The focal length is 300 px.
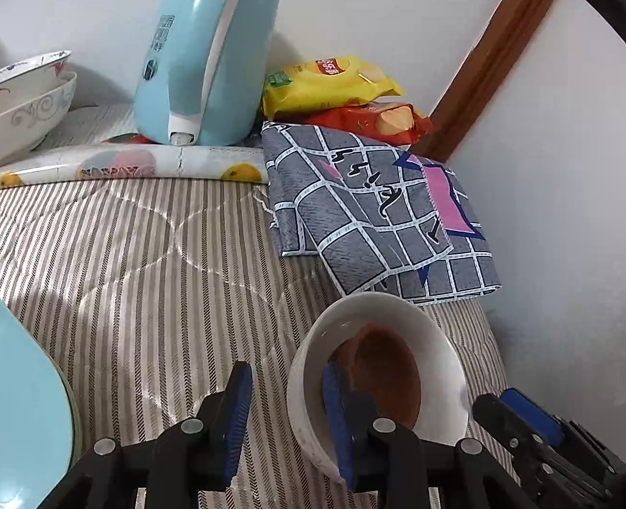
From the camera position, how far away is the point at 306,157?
23.9 cm

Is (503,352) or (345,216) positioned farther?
(503,352)

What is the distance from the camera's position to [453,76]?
438 millimetres

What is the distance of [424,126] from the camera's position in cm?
34.2

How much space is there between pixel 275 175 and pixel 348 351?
0.165 metres

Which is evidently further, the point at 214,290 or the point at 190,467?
the point at 214,290

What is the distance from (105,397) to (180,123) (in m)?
0.242

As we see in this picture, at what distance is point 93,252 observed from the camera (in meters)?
0.180

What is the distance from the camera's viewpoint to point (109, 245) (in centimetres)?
18.9

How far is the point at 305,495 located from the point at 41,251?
0.865 ft

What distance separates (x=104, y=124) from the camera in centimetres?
27.7

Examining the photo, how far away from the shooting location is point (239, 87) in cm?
25.7

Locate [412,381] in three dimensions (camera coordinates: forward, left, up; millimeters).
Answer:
(165, -65, -77)

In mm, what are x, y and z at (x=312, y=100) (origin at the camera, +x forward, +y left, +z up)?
(322, -2, 188)

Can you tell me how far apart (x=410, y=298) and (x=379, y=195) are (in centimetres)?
10.4

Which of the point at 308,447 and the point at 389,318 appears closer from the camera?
the point at 308,447

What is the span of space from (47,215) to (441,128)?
2.007ft

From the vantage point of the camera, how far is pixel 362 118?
0.321 meters

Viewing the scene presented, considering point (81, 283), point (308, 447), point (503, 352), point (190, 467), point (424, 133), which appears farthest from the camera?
point (503, 352)

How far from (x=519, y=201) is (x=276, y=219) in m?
0.399

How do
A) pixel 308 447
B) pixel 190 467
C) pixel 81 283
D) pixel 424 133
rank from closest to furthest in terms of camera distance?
pixel 190 467
pixel 308 447
pixel 81 283
pixel 424 133

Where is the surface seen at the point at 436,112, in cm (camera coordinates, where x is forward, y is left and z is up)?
(49.3, -24.5, 28.5)

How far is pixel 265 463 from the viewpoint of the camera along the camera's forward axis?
0.142 meters
